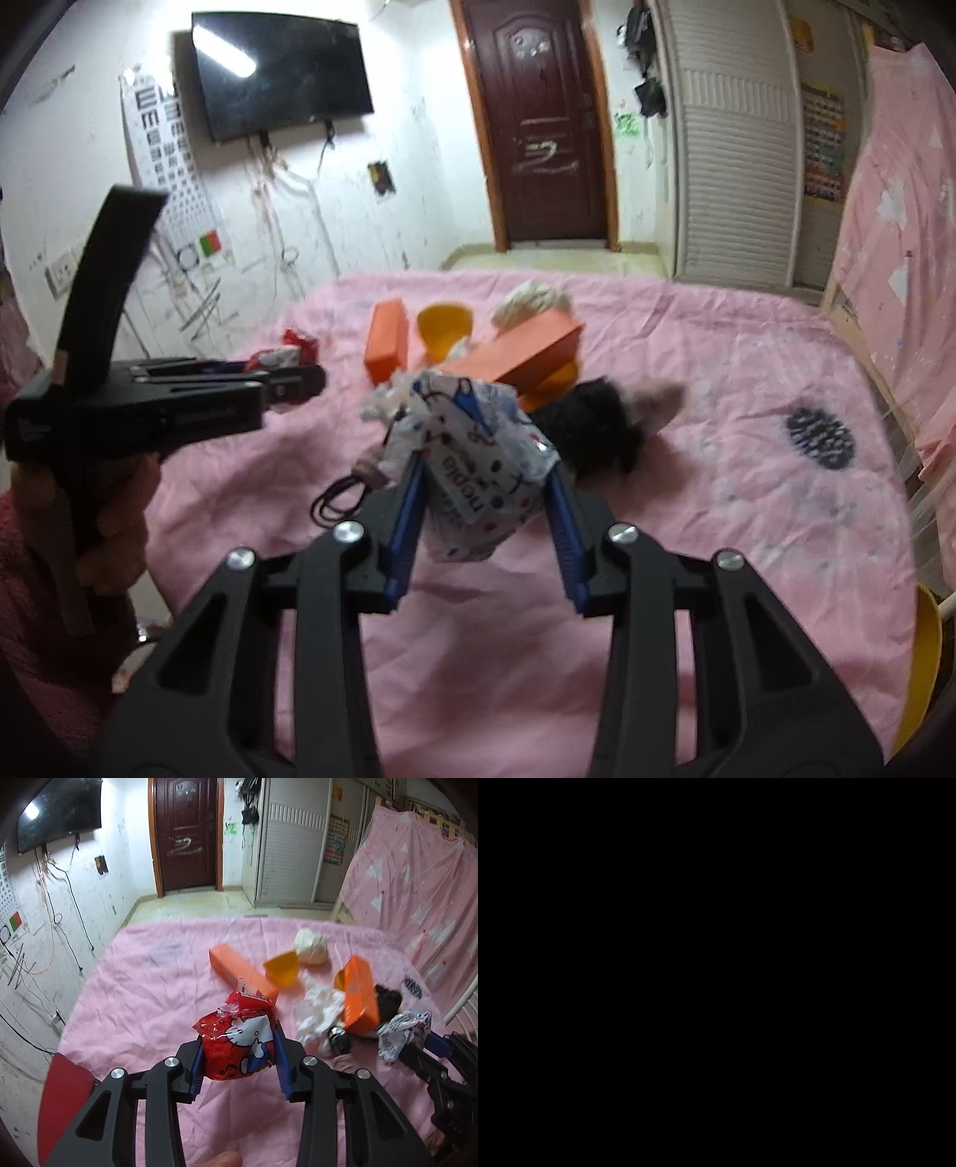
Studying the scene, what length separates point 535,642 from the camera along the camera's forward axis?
0.344 feet

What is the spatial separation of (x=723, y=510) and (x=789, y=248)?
2202mm

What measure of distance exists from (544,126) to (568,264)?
39.64 inches

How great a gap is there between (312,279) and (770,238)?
90.21 inches

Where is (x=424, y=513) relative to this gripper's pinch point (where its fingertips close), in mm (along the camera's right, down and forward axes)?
(-19, 3, -28)

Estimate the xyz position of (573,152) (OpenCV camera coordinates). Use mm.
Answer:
(616, -1539, 2139)

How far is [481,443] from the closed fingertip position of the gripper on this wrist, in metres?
0.029

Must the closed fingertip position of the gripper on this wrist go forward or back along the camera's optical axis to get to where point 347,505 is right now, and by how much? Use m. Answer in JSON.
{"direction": "forward", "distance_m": 0.043}

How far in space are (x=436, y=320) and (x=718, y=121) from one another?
6.335 feet

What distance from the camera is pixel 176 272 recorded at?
2.483ft

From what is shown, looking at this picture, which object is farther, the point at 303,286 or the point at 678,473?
the point at 303,286

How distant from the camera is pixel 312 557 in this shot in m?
0.066

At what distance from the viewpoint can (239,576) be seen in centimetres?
5.6

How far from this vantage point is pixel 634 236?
2.308 meters

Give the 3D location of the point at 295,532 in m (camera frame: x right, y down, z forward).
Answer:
(-0.096, 0.079, 0.158)

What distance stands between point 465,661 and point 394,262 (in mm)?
2020

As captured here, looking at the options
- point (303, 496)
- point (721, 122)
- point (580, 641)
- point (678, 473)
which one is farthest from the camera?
point (721, 122)

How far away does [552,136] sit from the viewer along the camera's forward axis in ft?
6.890

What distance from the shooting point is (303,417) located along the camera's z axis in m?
0.234

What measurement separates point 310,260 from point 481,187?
1.573m

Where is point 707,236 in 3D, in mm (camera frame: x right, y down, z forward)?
(1196, -756, 1603)

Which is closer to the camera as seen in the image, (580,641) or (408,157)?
(580,641)

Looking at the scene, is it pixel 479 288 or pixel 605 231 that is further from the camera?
pixel 605 231

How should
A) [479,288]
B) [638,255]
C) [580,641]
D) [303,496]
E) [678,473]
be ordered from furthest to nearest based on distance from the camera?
[638,255] > [479,288] > [303,496] > [678,473] > [580,641]

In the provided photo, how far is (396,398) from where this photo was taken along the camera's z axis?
19.9cm

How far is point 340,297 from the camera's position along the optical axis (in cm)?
39.6

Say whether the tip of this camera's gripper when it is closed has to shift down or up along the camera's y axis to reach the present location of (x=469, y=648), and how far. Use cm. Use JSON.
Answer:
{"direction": "down", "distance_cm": 6.1}
